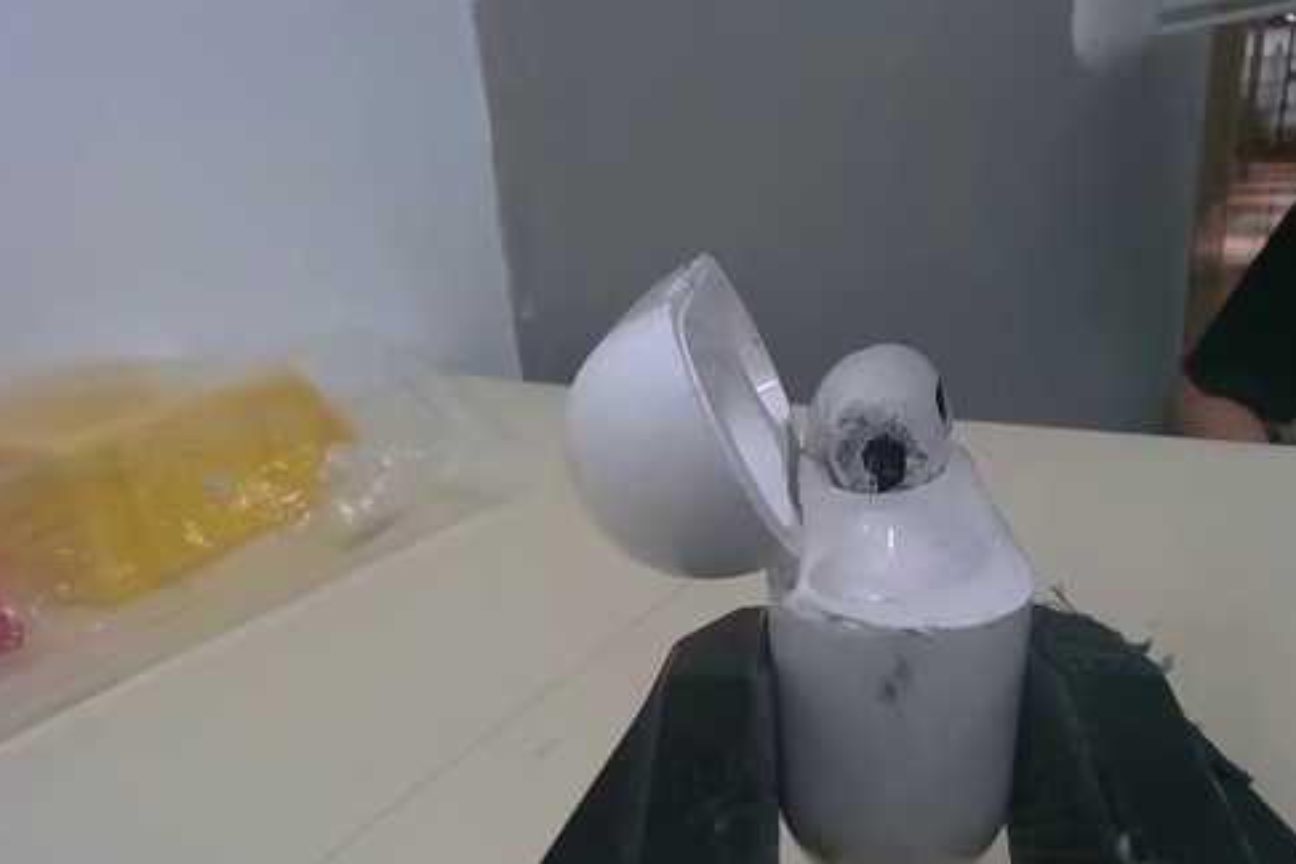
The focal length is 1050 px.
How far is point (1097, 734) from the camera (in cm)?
7.0
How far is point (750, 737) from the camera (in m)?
0.071
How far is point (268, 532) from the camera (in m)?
0.484
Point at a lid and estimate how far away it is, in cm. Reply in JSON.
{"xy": [678, 401], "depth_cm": 7.6}
